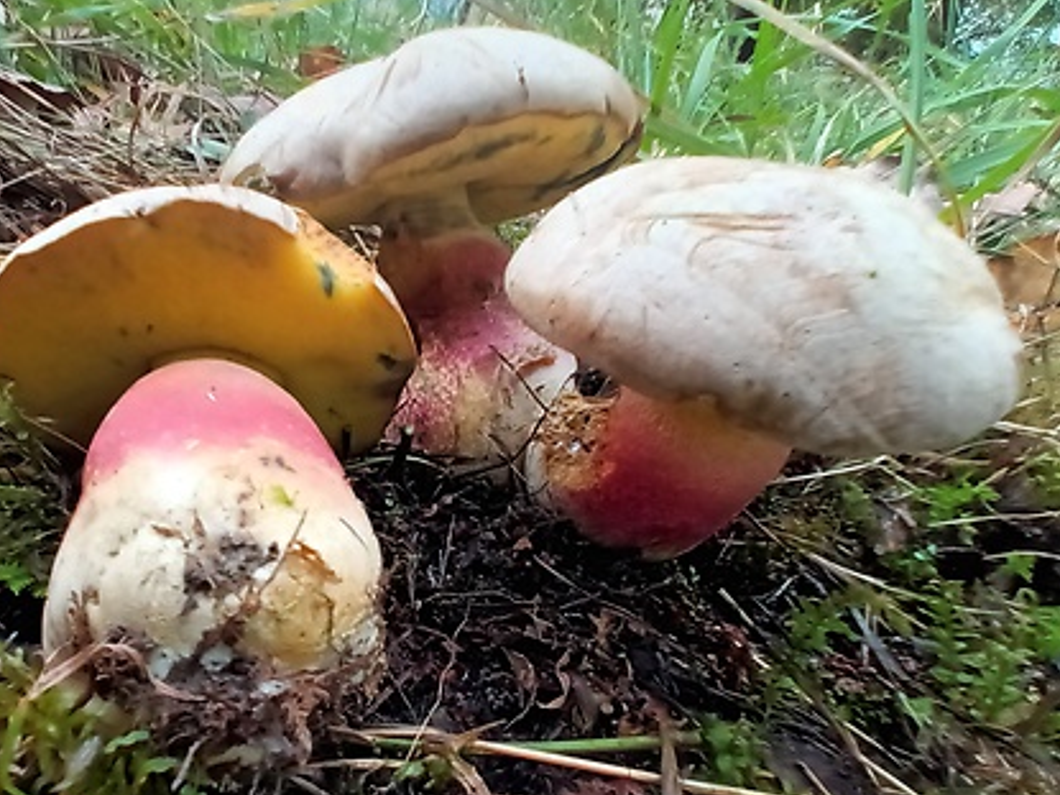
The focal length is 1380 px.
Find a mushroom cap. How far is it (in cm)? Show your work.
Pixel: (777, 302)
Opposite edges: (527, 241), (1017, 364)
Apparent size = √((1017 − 527)² + (364 − 241)²) = 505 px
Actual size ≈ 10.4 cm
Distance from the camera = focal length × actual size ÷ apparent size = 1380 × 10.4 ÷ 505 = 28.4 cm
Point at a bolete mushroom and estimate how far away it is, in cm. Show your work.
Pixel: (208, 448)
Opposite edges: (167, 187), (259, 755)
Apparent size = √((259 − 167)² + (755 − 187)²) = 575 px
Actual size ≈ 12.8 cm
Distance from the camera = focal length × actual size ÷ apparent size = 1380 × 12.8 ÷ 575 = 30.7 cm
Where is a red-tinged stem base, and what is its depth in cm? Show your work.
Pixel: (218, 561)
Opposite edges: (182, 366), (254, 755)
Apparent size = √((254 − 182)² + (755 − 366)²) = 396 px
Actual size ≈ 8.3 cm
Distance from the camera = focal length × actual size ÷ apparent size = 1380 × 8.3 ÷ 396 = 28.9 cm
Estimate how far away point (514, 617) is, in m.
0.342
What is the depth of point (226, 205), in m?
0.296
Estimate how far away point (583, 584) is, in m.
0.356
